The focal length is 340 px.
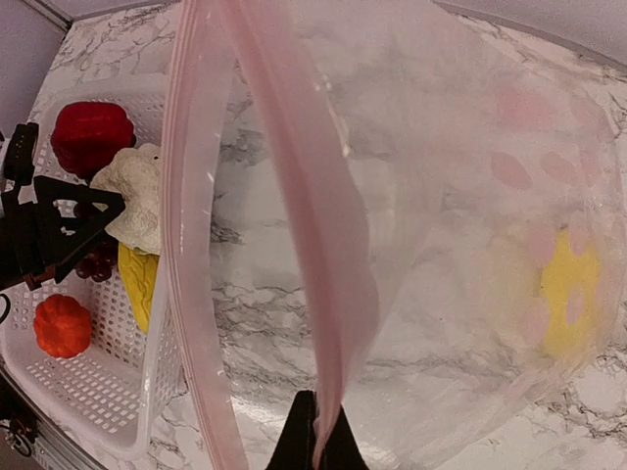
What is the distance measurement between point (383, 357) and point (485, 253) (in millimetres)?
134

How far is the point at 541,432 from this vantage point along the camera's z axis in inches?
9.40

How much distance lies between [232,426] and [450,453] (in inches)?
8.80

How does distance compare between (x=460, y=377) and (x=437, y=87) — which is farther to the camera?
(x=437, y=87)

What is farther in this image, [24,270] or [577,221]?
[577,221]

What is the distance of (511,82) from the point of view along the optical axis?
282 mm

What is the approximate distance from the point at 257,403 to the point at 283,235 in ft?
0.569

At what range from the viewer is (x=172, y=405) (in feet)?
1.091

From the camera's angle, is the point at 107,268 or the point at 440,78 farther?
the point at 107,268

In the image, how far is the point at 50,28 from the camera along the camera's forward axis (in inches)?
19.71

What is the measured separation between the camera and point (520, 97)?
278mm

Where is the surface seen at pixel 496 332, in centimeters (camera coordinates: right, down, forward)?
(17.5, 9.2, 26.7)

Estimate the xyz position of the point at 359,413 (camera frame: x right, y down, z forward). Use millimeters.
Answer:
(51, 172, 286)

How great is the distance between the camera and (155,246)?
0.288m

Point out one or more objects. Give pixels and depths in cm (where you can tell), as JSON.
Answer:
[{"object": "red pepper", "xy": [91, 136], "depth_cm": 28.2}, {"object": "clear bag", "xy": [471, 175]}, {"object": "zipper strip", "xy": [323, 245]}]

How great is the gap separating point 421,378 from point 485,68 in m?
0.317

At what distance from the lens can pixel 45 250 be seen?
0.606 feet

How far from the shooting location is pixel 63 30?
524 mm
